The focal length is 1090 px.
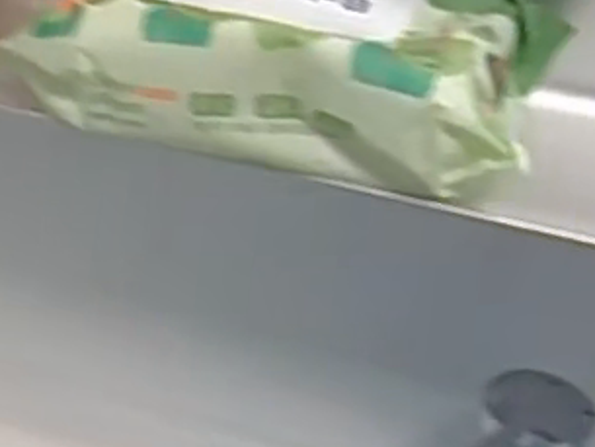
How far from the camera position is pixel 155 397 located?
2.112 feet

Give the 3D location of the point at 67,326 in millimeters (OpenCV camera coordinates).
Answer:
(-141, 63, 654)

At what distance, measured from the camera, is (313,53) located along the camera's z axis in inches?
14.69

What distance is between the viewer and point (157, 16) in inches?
15.24

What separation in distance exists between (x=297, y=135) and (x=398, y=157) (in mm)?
38

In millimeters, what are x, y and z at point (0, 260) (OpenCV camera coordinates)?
(-182, 22, 654)

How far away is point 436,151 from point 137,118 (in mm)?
107

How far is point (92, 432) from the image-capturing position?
64.3 centimetres

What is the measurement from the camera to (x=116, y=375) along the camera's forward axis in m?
0.65

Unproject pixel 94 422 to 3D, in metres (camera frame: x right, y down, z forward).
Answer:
(-0.122, 0.120, 0.644)

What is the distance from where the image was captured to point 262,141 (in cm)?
39.5

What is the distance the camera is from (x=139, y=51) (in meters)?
0.39

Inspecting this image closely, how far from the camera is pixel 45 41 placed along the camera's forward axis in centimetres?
40.1

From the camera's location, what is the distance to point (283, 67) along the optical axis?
14.88 inches

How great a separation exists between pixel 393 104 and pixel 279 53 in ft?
0.14
